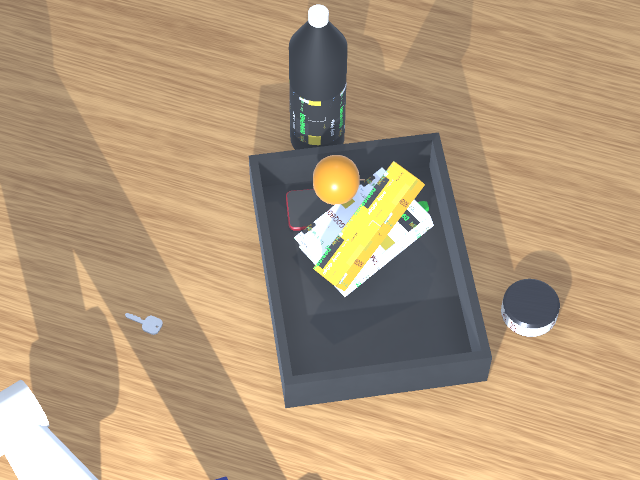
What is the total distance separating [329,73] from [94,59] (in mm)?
489

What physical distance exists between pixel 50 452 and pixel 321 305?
0.588 meters

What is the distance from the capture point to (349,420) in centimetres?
226.8

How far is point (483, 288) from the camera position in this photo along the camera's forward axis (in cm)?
238.5

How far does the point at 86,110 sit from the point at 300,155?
385 mm

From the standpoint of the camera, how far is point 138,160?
250.6 centimetres

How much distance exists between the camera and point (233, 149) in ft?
8.261

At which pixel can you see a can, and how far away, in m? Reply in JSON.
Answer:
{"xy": [530, 307], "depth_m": 2.328}

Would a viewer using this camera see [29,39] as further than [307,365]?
Yes

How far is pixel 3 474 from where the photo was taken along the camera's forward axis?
2.220 meters

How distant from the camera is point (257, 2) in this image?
105.49 inches

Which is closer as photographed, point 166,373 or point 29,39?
point 166,373

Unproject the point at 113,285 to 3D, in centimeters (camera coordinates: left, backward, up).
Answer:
(31.5, -238.4, -6.9)

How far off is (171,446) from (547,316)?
585 mm

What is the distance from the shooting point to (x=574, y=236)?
243.5 centimetres

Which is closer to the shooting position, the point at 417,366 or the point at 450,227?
the point at 417,366

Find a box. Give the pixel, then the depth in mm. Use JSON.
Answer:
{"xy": [369, 226], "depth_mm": 2293}

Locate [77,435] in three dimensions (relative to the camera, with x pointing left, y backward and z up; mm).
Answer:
(349, -2253, -282)

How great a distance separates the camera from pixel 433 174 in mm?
2469
